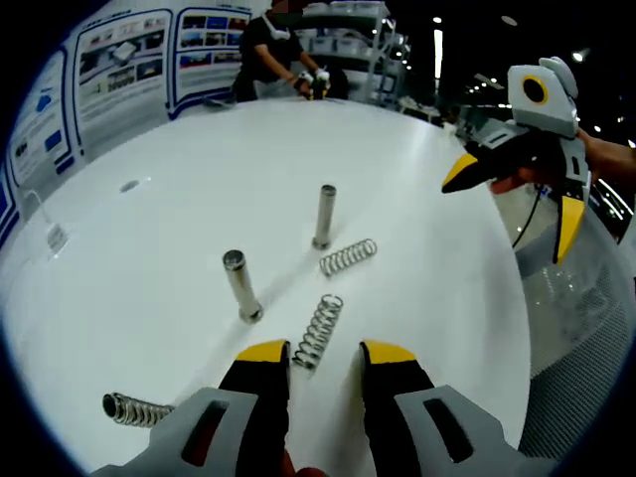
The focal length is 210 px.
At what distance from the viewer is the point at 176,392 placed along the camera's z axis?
0.268 feet

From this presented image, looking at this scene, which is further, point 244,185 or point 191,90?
point 191,90

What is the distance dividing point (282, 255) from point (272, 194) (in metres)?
0.098

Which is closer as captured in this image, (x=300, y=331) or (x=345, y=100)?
(x=300, y=331)

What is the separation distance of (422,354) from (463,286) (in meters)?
0.089

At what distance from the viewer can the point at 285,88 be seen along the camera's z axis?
1160 mm

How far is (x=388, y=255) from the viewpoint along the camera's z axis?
0.187 m

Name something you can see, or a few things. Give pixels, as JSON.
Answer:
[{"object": "person", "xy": [269, 51]}]

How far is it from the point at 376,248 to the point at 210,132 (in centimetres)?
51.7

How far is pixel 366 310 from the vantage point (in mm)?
145

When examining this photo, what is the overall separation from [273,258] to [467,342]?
176 mm

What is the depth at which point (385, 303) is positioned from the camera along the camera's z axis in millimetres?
150

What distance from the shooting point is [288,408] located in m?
0.091

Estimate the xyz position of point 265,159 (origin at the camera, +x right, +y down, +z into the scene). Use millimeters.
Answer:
(-90, -136, 315)

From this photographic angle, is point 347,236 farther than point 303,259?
Yes

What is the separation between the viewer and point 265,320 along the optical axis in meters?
0.131

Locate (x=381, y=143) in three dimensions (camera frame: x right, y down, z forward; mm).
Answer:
(147, -247, 467)

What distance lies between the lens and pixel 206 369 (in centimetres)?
9.9
